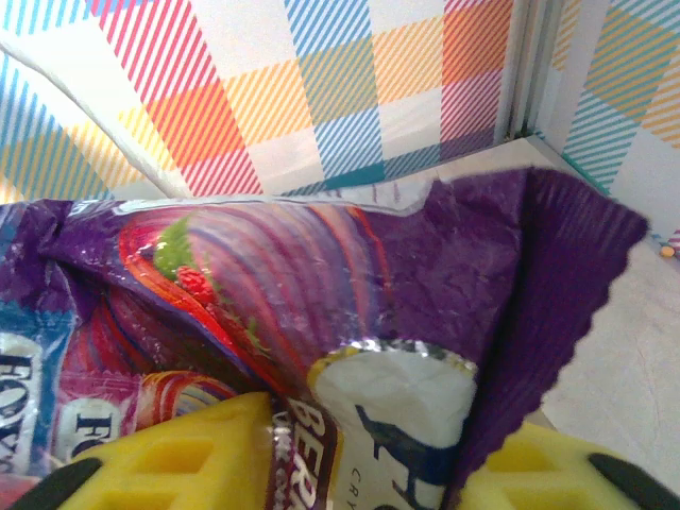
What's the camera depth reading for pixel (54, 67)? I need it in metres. 0.396
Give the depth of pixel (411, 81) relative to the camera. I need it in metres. 0.519
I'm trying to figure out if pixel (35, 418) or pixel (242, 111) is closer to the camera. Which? pixel (35, 418)
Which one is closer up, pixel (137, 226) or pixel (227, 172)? pixel (137, 226)
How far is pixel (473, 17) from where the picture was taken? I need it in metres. 0.483
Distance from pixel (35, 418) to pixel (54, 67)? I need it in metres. 0.433
